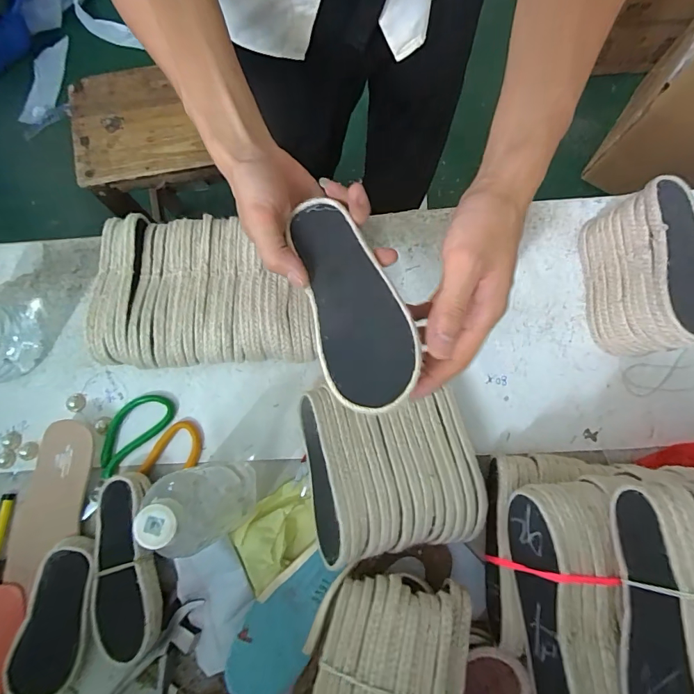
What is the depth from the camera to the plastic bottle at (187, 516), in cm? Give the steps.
Edge pixels: (134, 541), (253, 468)
Physical span across the line of sight ≈ 12.6 cm
Apparent span = sqrt((253 - 134)^2 + (541 - 468)^2) = 140 px
Focal length ≈ 410 px
Distance = focal length * physical span / apparent span = 410 * 12.6 / 140 = 36.9 cm
